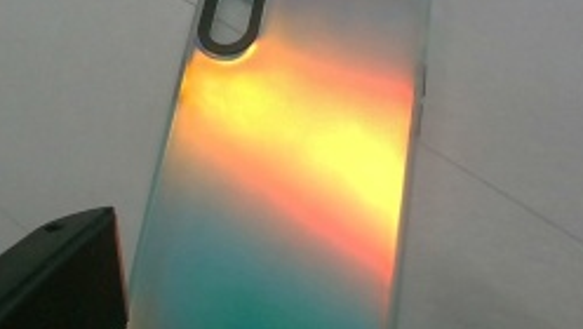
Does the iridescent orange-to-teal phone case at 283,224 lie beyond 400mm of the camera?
no

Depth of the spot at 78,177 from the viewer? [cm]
16.8cm

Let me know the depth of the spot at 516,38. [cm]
16.0cm

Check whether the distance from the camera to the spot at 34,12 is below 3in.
no

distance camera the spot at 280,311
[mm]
145mm

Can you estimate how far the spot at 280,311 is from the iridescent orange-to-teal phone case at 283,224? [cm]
2.5cm

